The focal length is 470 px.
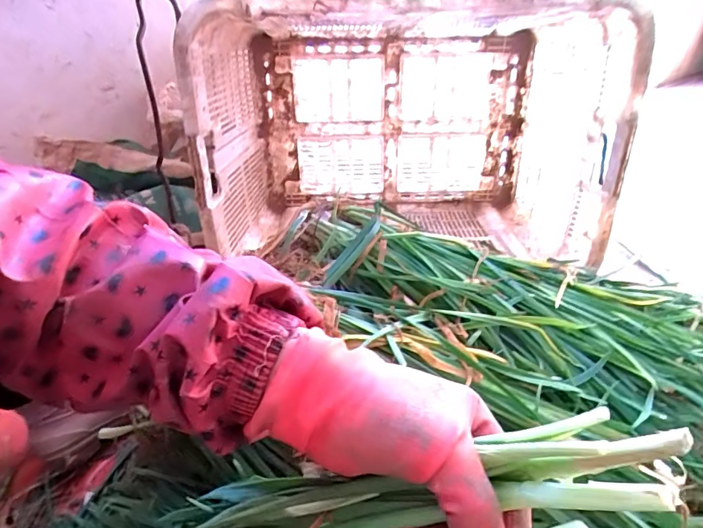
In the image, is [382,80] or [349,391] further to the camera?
[382,80]

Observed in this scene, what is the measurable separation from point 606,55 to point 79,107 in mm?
882

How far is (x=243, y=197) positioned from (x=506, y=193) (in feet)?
1.890

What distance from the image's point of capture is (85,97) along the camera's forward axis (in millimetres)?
834

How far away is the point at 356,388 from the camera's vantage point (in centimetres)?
21.6

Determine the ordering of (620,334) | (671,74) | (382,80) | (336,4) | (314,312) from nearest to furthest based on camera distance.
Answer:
(314,312) → (620,334) → (336,4) → (382,80) → (671,74)

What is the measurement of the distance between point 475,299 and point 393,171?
1.965 feet

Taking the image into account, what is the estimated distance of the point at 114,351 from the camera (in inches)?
9.46

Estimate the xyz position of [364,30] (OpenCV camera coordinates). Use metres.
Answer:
(0.026, -0.447, 0.904)

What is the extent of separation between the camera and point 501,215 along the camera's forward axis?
1060mm

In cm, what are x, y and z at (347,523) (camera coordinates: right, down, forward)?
(-0.2, 13.1, 23.5)

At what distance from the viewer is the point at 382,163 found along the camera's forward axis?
3.413 ft

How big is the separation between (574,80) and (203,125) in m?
0.641

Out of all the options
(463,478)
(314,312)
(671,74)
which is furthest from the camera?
(671,74)

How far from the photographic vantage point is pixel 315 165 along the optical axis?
1044mm

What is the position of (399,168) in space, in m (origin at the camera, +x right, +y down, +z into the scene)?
(0.108, -0.212, 1.045)

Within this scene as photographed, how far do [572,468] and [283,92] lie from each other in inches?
35.62

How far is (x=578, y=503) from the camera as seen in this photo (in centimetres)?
19.2

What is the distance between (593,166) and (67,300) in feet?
2.612

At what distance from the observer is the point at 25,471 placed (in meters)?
0.590

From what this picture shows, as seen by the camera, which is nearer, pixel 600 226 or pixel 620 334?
pixel 620 334

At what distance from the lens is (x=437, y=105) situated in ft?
3.172

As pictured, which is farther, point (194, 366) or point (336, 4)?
point (336, 4)
